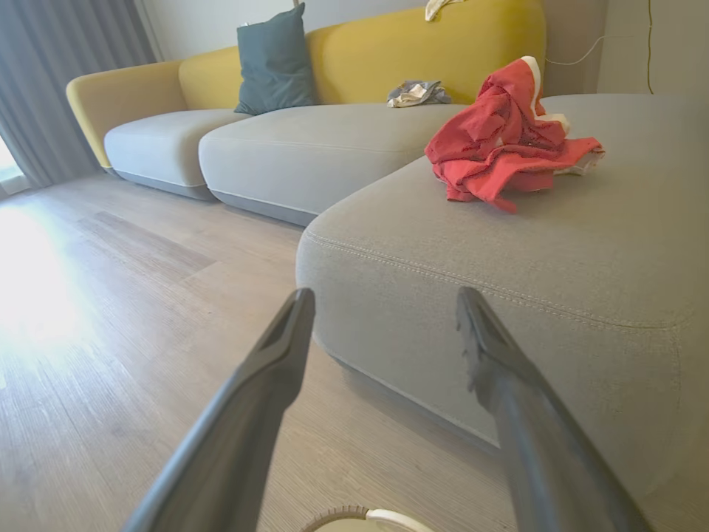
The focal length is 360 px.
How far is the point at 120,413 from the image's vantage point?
2.547 ft

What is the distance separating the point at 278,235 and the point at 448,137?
0.994 metres

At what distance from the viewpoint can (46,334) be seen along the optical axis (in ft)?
3.541

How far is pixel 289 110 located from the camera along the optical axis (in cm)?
155.3

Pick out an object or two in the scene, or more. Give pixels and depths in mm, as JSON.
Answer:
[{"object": "clothing", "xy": [509, 140], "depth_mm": 435}, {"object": "seat", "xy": [515, 244], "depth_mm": 391}]

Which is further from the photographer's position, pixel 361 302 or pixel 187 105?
pixel 187 105

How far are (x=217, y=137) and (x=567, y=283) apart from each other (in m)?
1.439

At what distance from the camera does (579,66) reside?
1251 mm

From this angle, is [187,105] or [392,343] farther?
[187,105]

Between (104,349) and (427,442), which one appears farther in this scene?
(104,349)

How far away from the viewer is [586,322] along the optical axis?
314 mm

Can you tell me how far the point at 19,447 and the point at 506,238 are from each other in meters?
0.974

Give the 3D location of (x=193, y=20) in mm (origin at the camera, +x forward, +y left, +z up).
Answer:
(2584, 1133, 1734)

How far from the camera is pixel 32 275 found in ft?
4.753

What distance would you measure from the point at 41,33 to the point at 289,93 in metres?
2.289

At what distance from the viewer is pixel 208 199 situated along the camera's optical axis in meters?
1.764

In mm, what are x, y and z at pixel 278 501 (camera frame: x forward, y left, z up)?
(562, 113, -354)

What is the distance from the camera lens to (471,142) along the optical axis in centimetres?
46.6
